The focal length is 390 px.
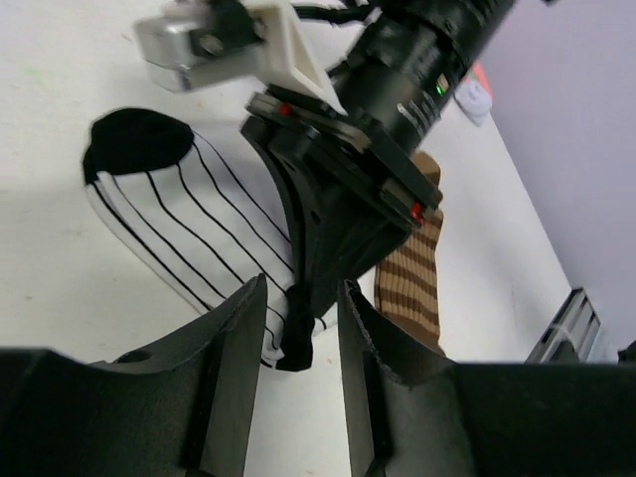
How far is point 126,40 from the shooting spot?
235 mm

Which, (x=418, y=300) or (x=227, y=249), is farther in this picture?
(x=418, y=300)

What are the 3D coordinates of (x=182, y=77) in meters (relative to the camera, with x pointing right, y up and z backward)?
(-0.046, 0.057, -0.133)

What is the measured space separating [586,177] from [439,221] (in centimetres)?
40.2

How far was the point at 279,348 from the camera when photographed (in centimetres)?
22.3

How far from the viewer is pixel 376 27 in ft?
0.620

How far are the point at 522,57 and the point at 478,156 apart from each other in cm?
23.3

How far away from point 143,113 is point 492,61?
658 millimetres

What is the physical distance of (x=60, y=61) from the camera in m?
0.203

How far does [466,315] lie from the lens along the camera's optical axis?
1.274ft

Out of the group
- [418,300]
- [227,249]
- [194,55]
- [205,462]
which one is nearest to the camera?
[205,462]

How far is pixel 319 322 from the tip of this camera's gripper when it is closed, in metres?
0.108

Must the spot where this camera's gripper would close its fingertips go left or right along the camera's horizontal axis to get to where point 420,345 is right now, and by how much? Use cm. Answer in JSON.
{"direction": "right", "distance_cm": 2.9}

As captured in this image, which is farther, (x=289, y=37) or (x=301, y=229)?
(x=301, y=229)

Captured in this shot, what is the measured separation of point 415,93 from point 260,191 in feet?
0.404

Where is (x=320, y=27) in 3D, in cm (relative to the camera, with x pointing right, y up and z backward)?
(0.4, 21.5, -38.8)

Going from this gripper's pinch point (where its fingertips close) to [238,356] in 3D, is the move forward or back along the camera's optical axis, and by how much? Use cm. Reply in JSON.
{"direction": "back", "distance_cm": 5.0}

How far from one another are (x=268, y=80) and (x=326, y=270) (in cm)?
10.5

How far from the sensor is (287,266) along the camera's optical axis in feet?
0.817

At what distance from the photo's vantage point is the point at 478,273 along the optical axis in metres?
0.434

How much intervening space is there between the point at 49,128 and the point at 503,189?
567 mm

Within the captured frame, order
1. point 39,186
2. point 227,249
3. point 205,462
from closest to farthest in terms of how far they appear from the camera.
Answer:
point 205,462 → point 39,186 → point 227,249

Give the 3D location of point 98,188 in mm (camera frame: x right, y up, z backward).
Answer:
(-110, 27, -195)

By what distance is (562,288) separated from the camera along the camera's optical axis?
0.609 meters

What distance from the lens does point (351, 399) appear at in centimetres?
9.1

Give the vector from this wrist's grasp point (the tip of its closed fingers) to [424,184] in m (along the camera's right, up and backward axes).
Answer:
(0.061, 0.047, -0.049)

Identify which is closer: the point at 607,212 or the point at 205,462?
the point at 205,462
